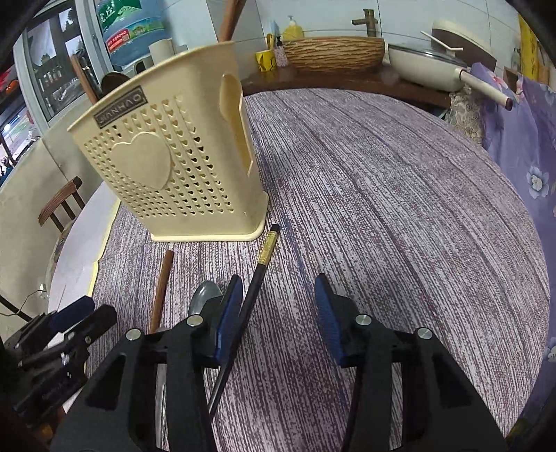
### What's the camera's distance to the spot at pixel <235, 120>? Tell me briefly.
About 13.5 cm from the camera.

### Distance between the spot at pixel <235, 120> and the spot at pixel <230, 44> please
Tell me briefly.
It comes to 5.6 cm.

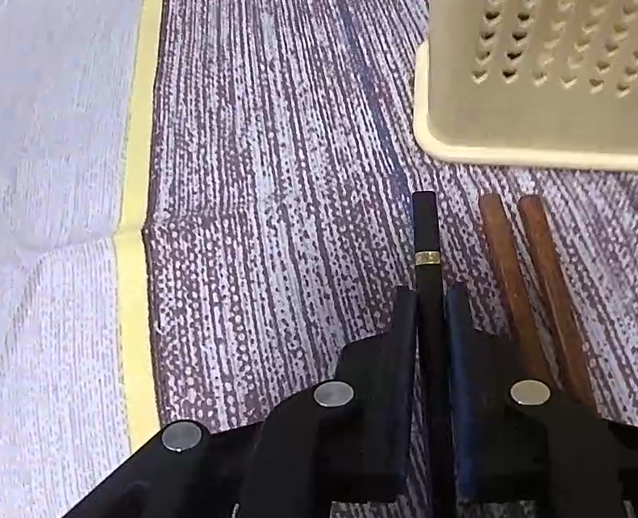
### What's the camera's distance to the spot at pixel <264, 254>? Tell me briefly.
About 15.0 cm from the camera.

### Distance between the spot at pixel <264, 254> and the spot at pixel <373, 176> please
Tell me briefly.
It comes to 4.3 cm.

